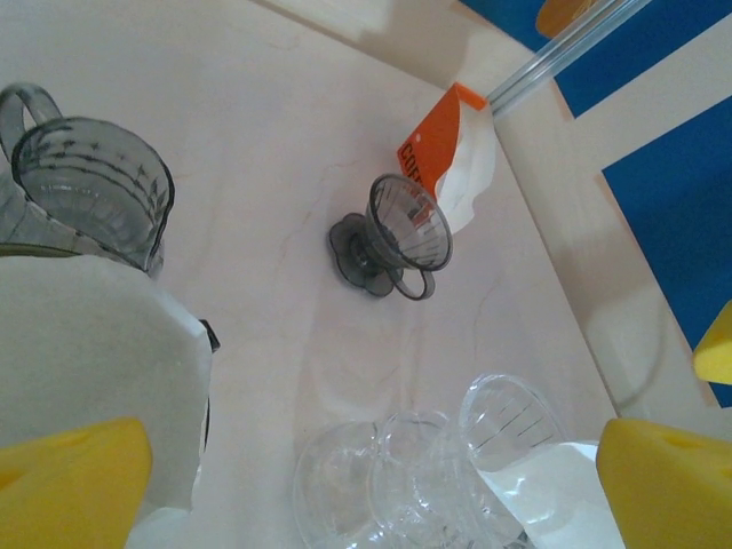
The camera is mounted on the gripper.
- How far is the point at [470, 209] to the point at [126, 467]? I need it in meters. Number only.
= 0.526
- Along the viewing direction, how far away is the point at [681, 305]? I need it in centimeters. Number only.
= 69.4
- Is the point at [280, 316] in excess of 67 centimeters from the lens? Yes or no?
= no
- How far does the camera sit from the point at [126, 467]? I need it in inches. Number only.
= 3.4
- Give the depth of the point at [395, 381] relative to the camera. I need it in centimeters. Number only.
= 43.8
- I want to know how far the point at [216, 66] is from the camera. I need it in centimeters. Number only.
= 46.2
